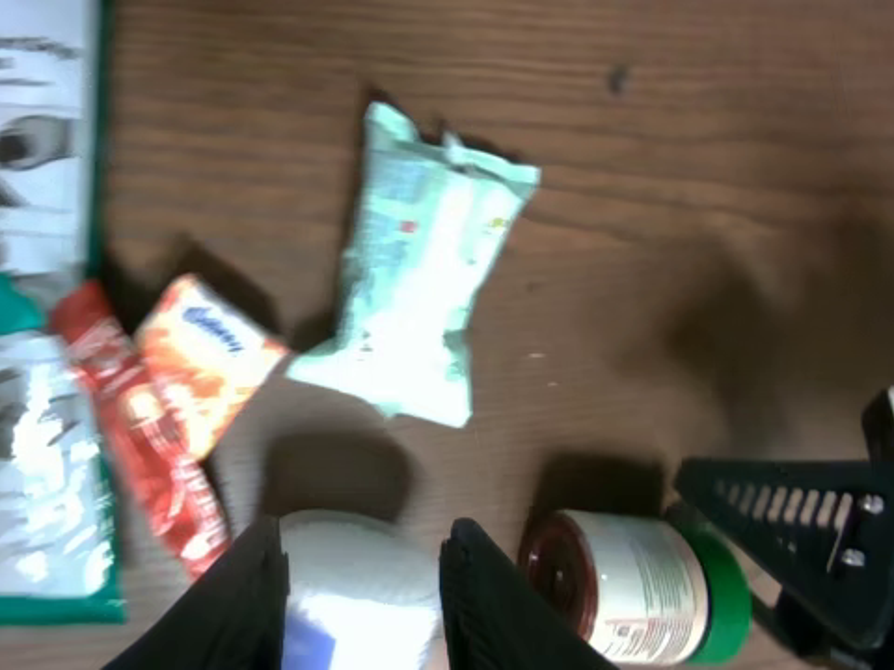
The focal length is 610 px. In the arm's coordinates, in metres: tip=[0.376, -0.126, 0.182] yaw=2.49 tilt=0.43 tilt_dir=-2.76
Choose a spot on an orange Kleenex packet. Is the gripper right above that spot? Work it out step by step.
Orange Kleenex packet: at (211, 354)
Going straight down, the gripper lands at: (265, 380)
Gap right in the picture ≈ -0.022 m
Gap up in the picture ≈ 0.011 m
Picture right, in the arm's axes = (cos(yaw), sin(yaw)) = (cos(2.49), sin(2.49)) = (-0.795, 0.606)
Picture up, in the arm's axes = (-sin(yaw), cos(yaw)) = (-0.606, -0.795)
Move = gap right × picture right + gap up × picture up = -0.022 × (-0.795, 0.606) + 0.011 × (-0.606, -0.795) = (0.011, -0.022) m
New position = tip + move = (0.376, -0.126) + (0.011, -0.022) = (0.387, -0.148) m
Length of the move = √(0.011² + (-0.022)²) = 0.025 m
Lined up (within 0.02 m)? 0.025 ≥ 0.02, so no
